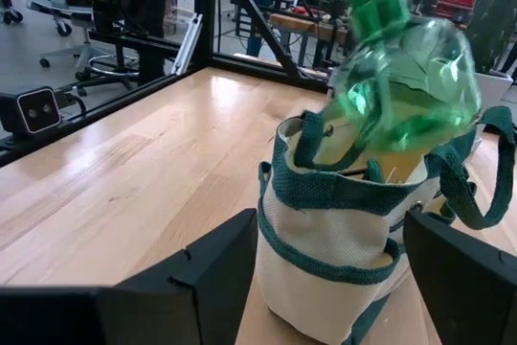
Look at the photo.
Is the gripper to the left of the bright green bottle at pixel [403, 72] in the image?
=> Yep
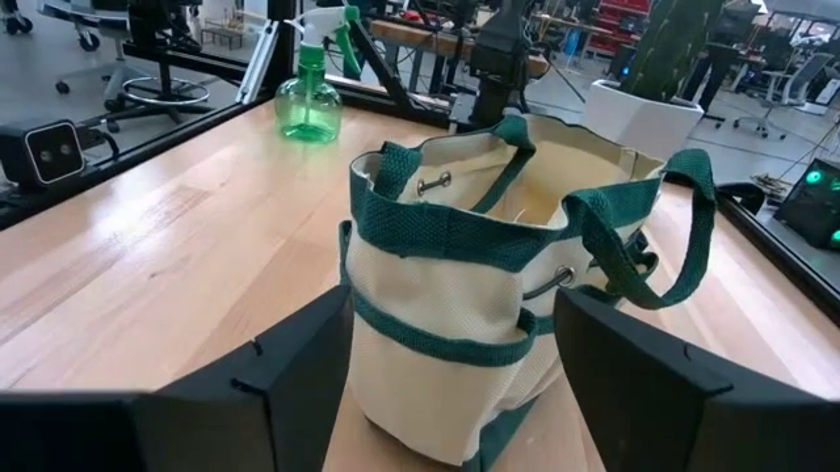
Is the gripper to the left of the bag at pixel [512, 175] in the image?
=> Yep
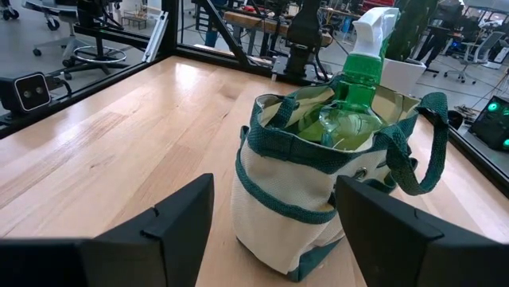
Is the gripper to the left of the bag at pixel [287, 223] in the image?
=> Yep
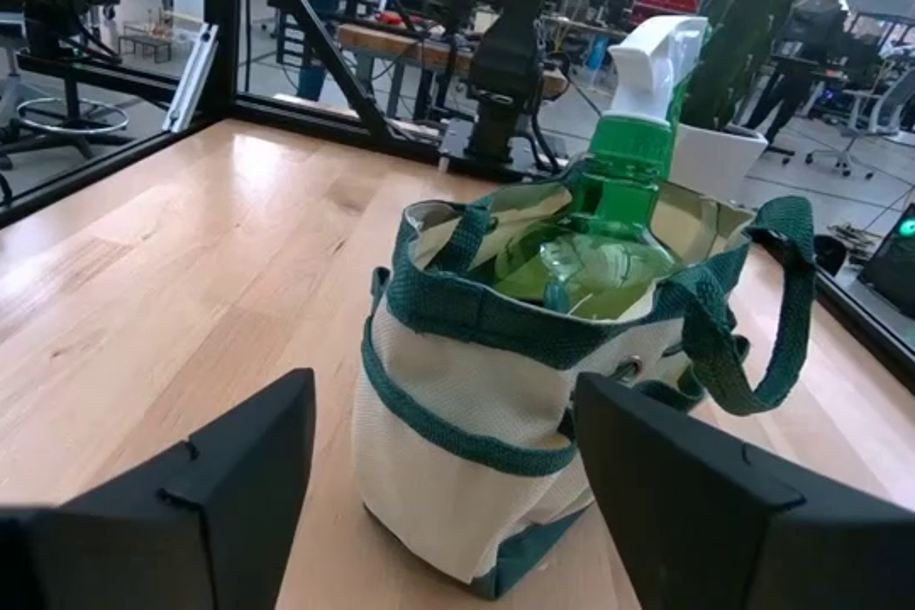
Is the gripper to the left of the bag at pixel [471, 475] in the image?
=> Yep
